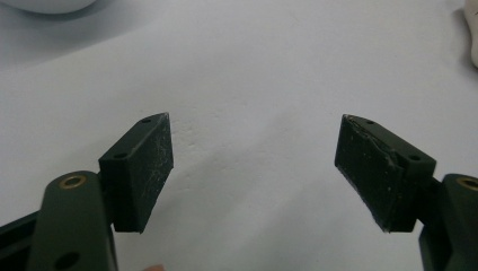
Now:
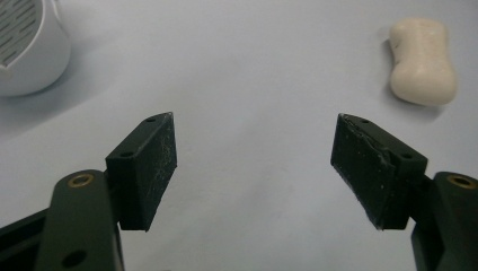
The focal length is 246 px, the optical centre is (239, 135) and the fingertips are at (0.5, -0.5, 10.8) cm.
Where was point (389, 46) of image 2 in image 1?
[463, 16]
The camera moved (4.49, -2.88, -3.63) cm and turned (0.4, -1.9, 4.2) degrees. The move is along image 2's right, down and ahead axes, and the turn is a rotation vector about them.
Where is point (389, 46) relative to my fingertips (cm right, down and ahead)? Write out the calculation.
Same point in image 1: (463, 16)
Lens distortion: small
With the camera's turn undone = (463, 16) rotated by (-0.4, 1.9, -4.2) degrees = (468, -2)
Disparity in x = 468 - 389 = 79 px
Pixels from centre = 468 - 239 = 229 px
Depth = (focal length * move right - pixels from centre * move ahead) / disparity = (246 * 4.49 - 229 * (-3.63)) / 79 = (1104.54 - (-831.27)) / 79 = 1935.81 / 79 = 24.5 cm
Right of the camera ~ 15.2 cm
Down from the camera ~ -8.9 cm
From the fingertips = (right, down, depth) - fingertips = (15.2, -8.9, 24.5) - (0.5, -0.5, 10.8) = (14.7, -8.4, 13.7) cm
Would closing now pinch that exact spot? no
